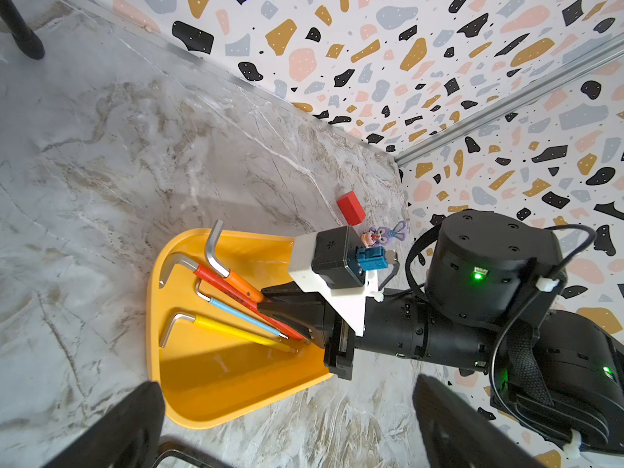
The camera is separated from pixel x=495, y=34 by 50.6cm.
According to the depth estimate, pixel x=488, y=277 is 16.7cm from the camera.
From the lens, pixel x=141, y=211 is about 26.5cm away.
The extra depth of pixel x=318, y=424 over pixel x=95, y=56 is 9.6cm.
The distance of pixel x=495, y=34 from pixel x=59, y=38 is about 64.5cm.
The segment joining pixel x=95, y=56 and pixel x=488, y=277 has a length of 40.9cm.
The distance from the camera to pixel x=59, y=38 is 24.9cm.
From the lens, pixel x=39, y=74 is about 22.9cm away.
